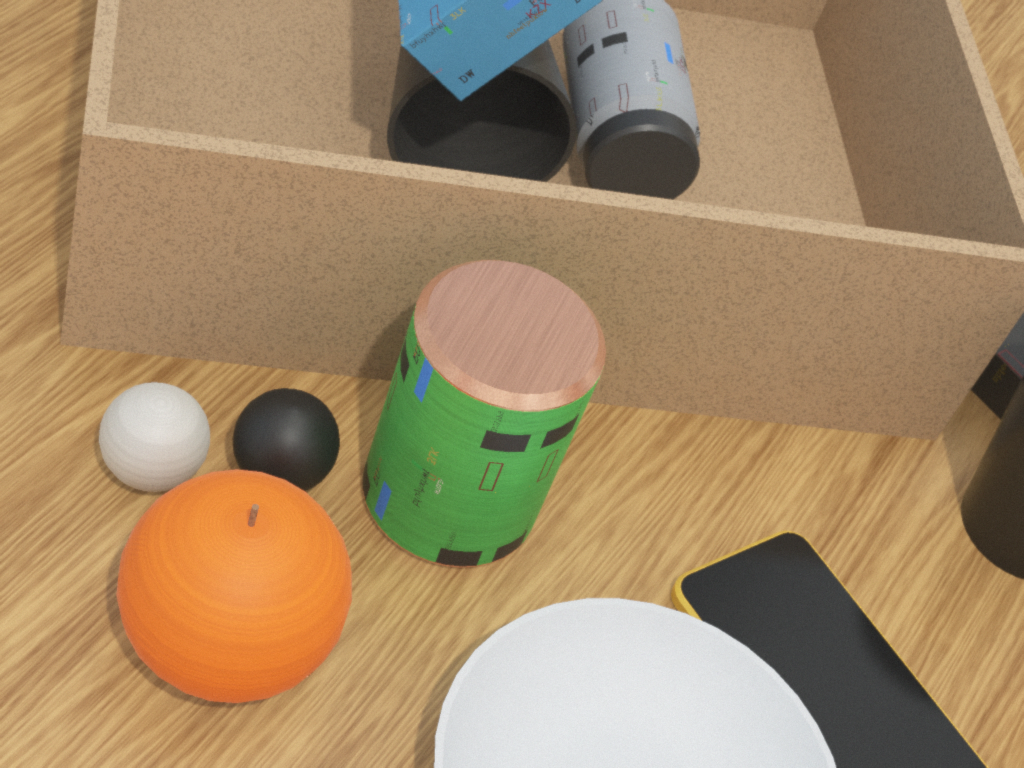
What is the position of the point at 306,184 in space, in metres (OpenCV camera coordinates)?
(-0.079, -0.077, 0.706)

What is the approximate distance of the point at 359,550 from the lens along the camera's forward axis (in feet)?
2.420

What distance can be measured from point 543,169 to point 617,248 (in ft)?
0.450

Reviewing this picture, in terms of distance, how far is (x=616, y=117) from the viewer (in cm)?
86.8

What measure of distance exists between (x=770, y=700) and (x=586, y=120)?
1.013 ft

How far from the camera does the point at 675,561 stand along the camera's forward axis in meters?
0.775

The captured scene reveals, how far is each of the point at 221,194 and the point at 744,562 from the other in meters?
0.265

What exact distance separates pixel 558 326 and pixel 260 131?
0.250 metres

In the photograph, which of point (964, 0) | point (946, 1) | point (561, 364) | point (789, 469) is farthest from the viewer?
point (964, 0)

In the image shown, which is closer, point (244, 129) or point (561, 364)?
point (561, 364)

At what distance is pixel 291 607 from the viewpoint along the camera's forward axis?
63.3cm

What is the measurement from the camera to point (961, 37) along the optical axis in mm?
865

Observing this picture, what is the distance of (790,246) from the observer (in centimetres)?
75.2

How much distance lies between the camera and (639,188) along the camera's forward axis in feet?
2.917

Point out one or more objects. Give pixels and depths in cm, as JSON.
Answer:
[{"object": "can", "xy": [480, 411], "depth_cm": 66.7}]

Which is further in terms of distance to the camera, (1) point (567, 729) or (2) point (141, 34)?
(2) point (141, 34)

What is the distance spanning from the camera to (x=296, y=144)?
0.875 meters

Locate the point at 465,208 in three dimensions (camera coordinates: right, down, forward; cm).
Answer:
(-1.8, -6.9, 72.2)
